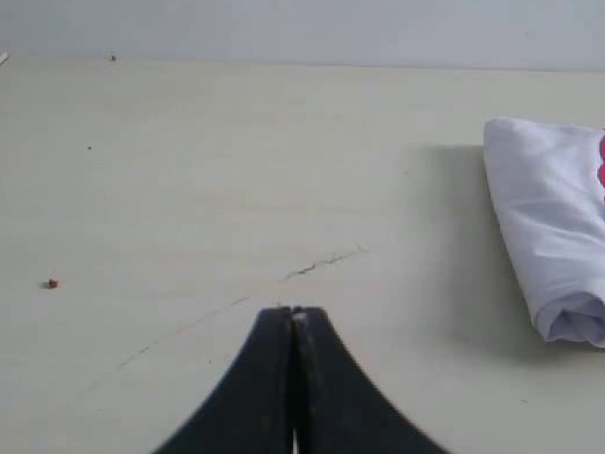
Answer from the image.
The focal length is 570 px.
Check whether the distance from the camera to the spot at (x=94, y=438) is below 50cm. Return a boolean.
True
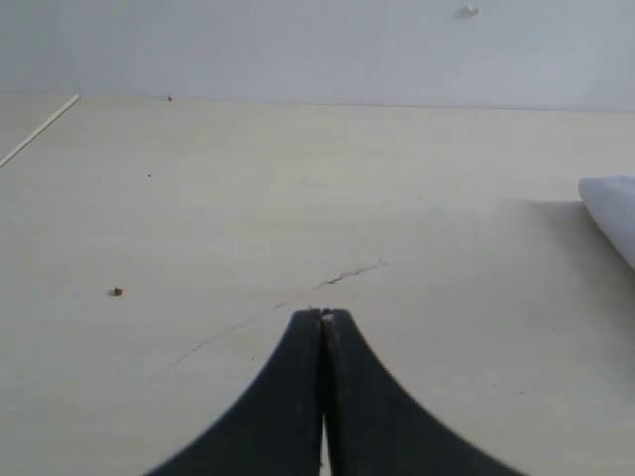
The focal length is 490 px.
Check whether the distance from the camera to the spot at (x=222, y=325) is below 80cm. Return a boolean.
True
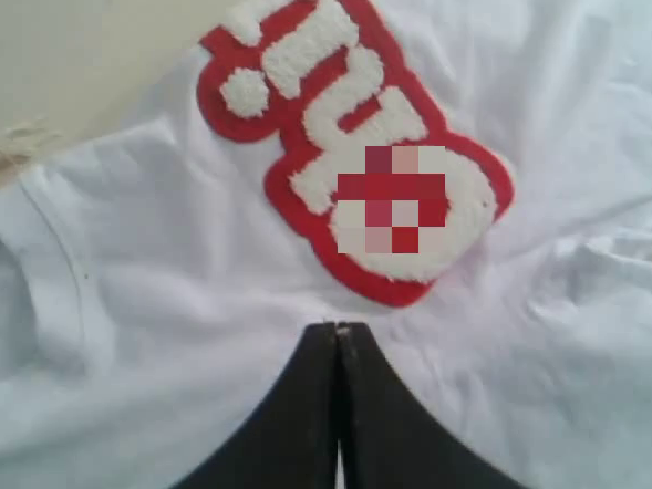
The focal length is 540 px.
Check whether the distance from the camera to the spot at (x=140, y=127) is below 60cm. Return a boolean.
True
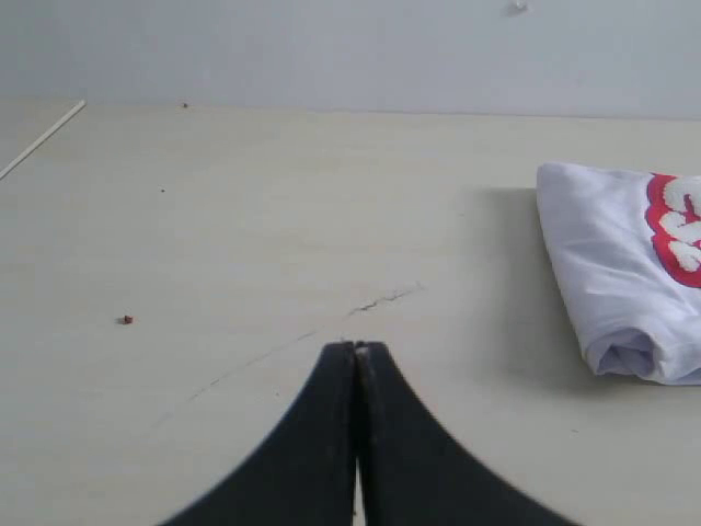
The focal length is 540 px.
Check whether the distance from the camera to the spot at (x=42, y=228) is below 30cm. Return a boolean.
False
